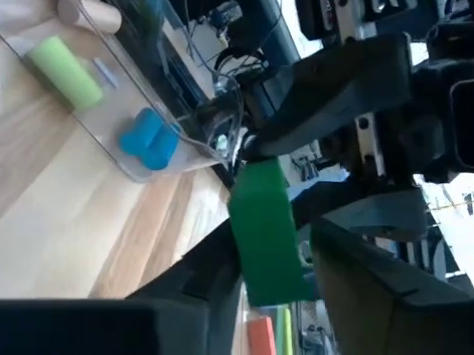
1. Looking at the green cylinder, how wide is it in cm?
2.7 cm.
2. Between the orange block and the green cylinder, which is nearer the lens?
The green cylinder.
3. Estimate the real-world distance between the orange block located at column 259, row 326 and the green cylinder located at column 53, row 58. In cm, please.
39.7 cm.
